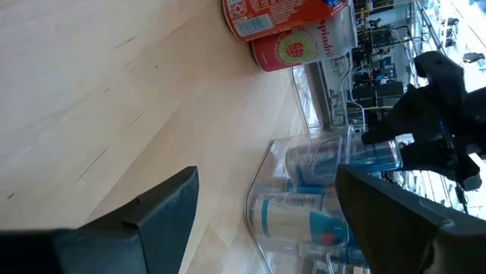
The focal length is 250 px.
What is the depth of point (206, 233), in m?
0.22
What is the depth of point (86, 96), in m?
0.14
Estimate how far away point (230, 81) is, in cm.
27.5
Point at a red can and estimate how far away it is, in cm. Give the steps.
Position in the image: (321, 41)
Edge pixels: (257, 62), (355, 27)
Apparent span = √((355 − 257)² + (62 − 27)²) = 104 px
True span ≈ 12.0 cm
Depth = focal length × true span ÷ apparent span = 250 × 12.0 ÷ 104 = 28.8 cm
